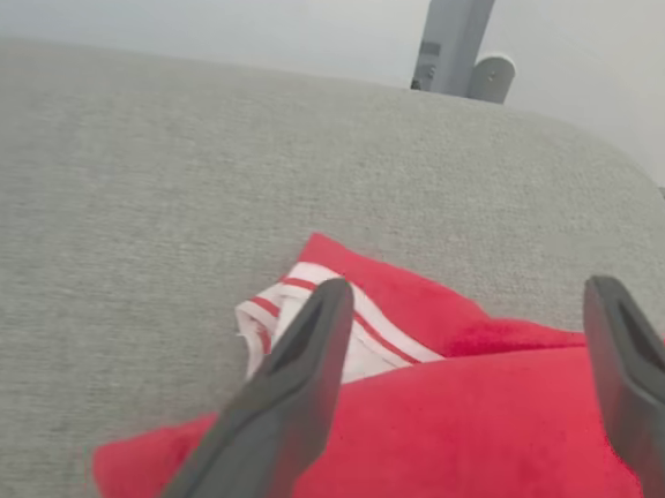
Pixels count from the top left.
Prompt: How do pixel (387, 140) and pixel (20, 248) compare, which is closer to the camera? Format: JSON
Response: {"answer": "pixel (20, 248)"}

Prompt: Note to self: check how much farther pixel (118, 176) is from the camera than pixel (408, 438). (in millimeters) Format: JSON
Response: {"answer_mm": 125}

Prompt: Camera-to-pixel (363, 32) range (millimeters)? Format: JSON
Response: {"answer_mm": 504}

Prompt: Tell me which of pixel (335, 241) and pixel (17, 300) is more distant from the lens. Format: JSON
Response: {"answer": "pixel (335, 241)"}

